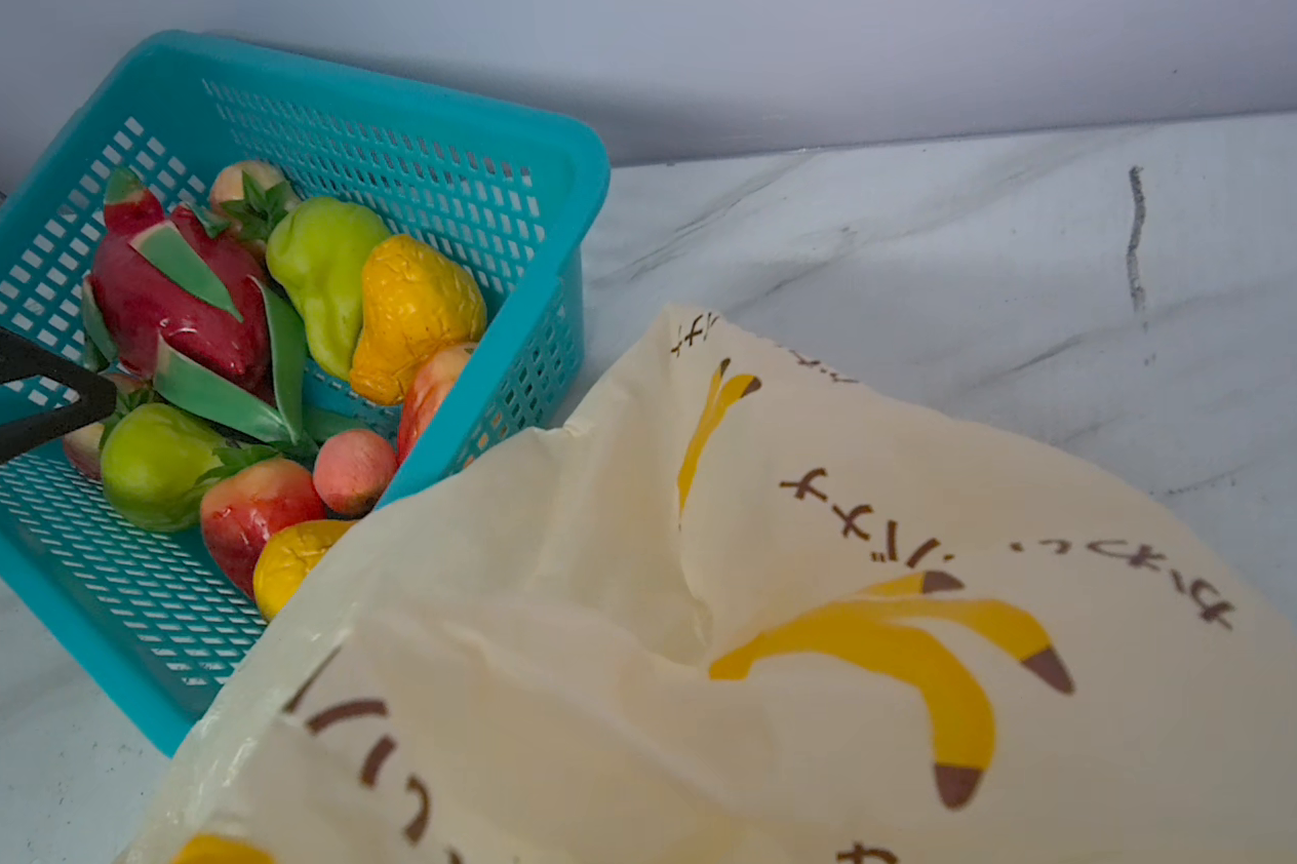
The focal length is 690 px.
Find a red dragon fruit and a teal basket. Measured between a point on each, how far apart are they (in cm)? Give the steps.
Red dragon fruit: at (178, 278), depth ≈ 35.2 cm
Teal basket: at (485, 175), depth ≈ 31.0 cm
Difference across the image ≈ 16.6 cm
Depth difference = 35.2 - 31.0 = 4.2 cm
Total distance = √(difference across the image² + depth difference²) = √(16.6² + 4.2²) = 17.1 cm
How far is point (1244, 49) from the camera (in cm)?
29.3
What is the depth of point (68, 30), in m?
0.44
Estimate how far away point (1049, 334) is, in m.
0.29
